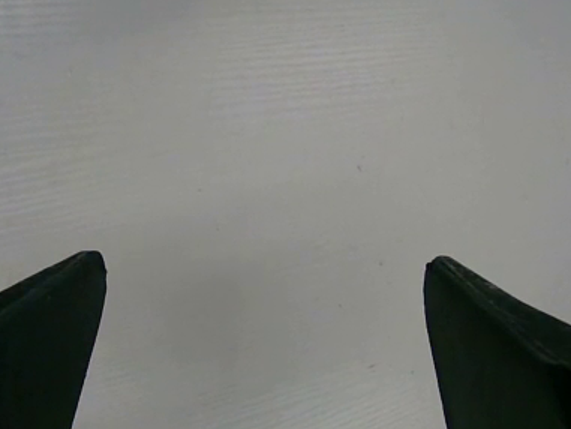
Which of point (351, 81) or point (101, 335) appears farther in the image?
point (351, 81)

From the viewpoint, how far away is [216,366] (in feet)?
1.190

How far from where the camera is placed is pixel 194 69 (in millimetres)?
326

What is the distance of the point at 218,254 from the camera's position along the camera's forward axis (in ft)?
1.150

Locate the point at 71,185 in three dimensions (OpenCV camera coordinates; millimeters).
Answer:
(-115, -16, 312)

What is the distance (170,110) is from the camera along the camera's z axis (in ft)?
1.066

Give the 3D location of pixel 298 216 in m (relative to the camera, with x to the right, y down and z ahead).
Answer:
(0.008, 0.001, 0.367)

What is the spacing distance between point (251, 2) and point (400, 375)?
0.272 meters

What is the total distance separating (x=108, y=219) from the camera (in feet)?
1.058

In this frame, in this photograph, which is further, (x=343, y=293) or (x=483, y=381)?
(x=343, y=293)

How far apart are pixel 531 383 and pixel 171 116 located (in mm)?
272

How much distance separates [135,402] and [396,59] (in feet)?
0.873

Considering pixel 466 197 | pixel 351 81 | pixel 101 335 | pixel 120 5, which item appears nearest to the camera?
pixel 120 5

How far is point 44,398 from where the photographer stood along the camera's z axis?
11.3 cm

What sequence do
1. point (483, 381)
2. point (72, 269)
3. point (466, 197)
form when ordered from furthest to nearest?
point (466, 197), point (72, 269), point (483, 381)

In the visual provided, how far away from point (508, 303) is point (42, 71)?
266 millimetres

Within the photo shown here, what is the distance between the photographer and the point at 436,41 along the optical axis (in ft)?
1.261

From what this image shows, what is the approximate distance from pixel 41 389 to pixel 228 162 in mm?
240

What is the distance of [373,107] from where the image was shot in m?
0.375

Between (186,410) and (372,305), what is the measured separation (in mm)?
139

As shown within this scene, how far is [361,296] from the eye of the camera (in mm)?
395

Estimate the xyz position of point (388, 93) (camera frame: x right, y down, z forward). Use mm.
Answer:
(67, -78, 377)

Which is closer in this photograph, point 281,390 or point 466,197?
point 281,390
